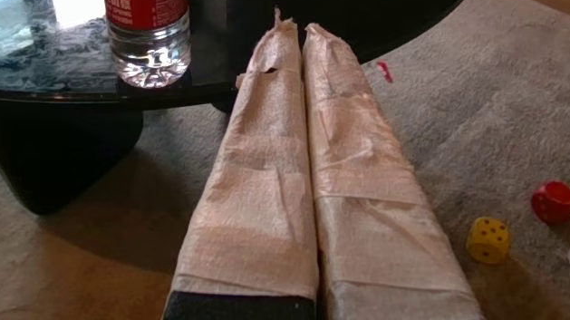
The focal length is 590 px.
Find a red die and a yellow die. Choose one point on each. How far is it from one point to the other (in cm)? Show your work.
Red die: pixel (555, 198), depth ≈ 92.3 cm
Yellow die: pixel (490, 232), depth ≈ 87.1 cm
Offset across the image ≈ 13.0 cm
Depth offset = 92.3 − 87.1 = 5.2 cm
Total distance = √(offset across the image² + depth offset²) = √(13.0² + 5.2²) = 14.0 cm
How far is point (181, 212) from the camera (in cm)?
95.3
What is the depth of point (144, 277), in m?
0.86
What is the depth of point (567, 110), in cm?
117.1
